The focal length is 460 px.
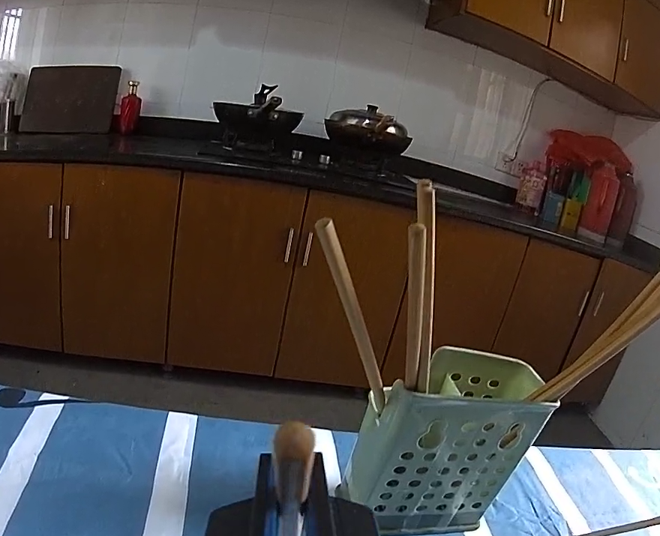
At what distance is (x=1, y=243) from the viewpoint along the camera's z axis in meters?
1.263

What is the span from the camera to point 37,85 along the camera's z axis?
5.144 feet

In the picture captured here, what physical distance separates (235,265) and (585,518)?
1227 mm

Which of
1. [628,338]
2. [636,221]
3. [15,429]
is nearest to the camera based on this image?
[628,338]

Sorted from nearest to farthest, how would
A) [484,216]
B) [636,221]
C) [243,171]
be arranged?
[243,171] → [484,216] → [636,221]

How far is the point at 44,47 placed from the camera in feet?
5.193

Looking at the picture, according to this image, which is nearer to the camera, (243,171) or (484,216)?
(243,171)

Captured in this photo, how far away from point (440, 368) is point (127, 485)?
26.7 cm

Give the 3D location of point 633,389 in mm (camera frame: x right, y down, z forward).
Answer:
(1394, 472, 1713)

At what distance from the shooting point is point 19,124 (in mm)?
1584

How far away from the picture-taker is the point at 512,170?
2.082 m

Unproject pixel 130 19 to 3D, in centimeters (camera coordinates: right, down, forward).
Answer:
(-79.5, -110.1, 162.9)

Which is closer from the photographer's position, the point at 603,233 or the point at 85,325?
the point at 85,325

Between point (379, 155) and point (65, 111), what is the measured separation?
1.277m

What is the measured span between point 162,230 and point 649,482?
1.368 metres

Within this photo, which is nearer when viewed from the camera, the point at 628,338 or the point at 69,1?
the point at 628,338

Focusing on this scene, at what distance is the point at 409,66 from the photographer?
73.87 inches

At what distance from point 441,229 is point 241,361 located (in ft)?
2.688

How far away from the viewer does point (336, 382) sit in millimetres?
1641

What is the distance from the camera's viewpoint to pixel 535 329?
1687 millimetres

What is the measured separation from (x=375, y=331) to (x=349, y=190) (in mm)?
500

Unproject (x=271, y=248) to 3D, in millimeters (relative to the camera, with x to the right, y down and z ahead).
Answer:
(-183, -63, 1438)

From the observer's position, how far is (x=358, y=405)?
64.36 inches
